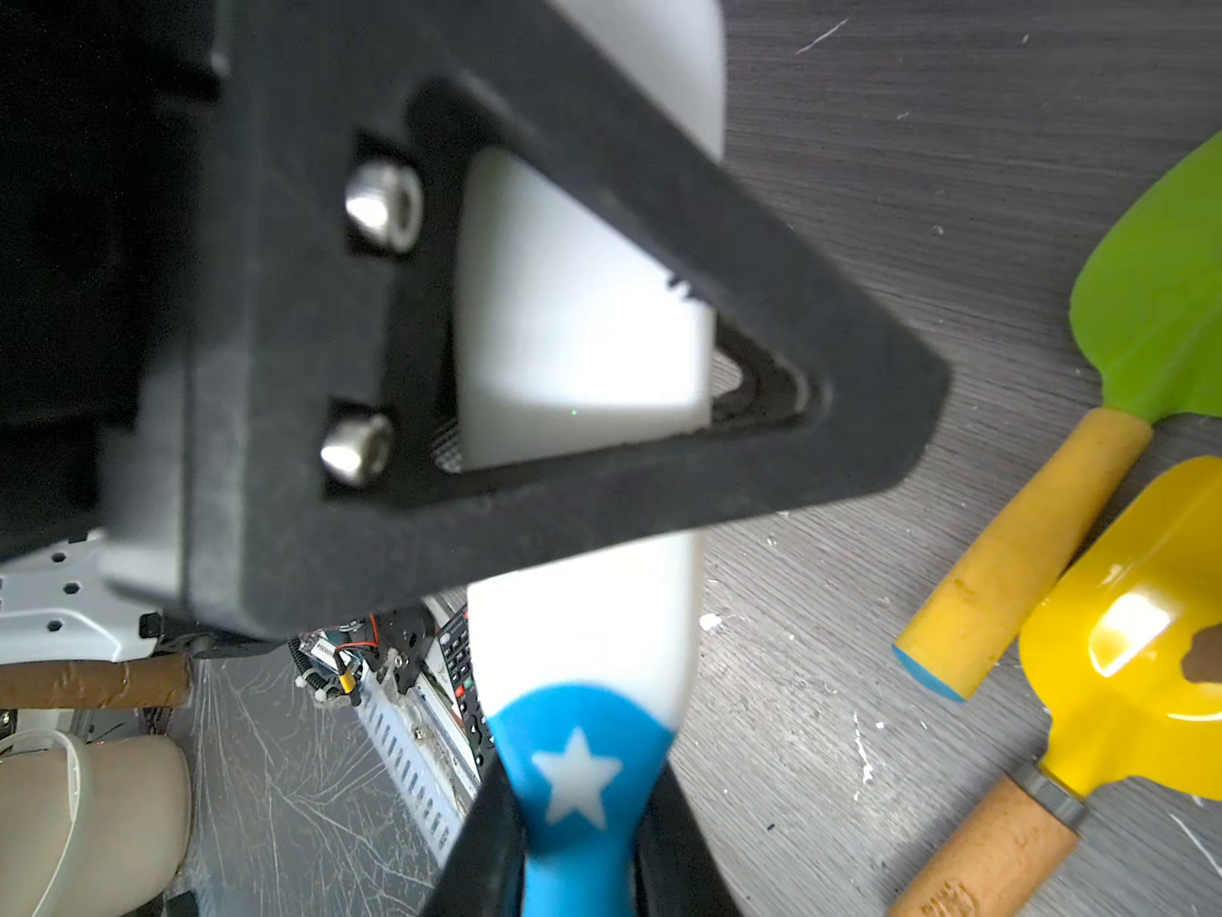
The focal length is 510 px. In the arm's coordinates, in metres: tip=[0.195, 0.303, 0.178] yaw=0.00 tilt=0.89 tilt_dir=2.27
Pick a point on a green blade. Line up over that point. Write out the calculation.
Green blade: pixel (1196, 345)
Where the gripper would land: (827, 646)
Gap right in the image ≈ 0.116 m
Gap up in the image ≈ 0.096 m
Image right, in the arm's axes = (cos(yaw), sin(yaw)) = (cos(0.00), sin(0.00)) = (1.000, 0.000)
Image up, in the arm's axes = (-sin(yaw), cos(yaw)) = (0.000, 1.000)
Move = gap right × image right + gap up × image up = 0.116 × (1.000, 0.000) + 0.096 × (0.000, 1.000) = (0.116, 0.096) m
Goal = tip + move = (0.195, 0.303) + (0.116, 0.096) = (0.311, 0.399) m
Length of the move = √(0.116² + 0.096²) = 0.151 m
Lined up before moving (within 0.02 m)? 0.151 ≥ 0.02, so no
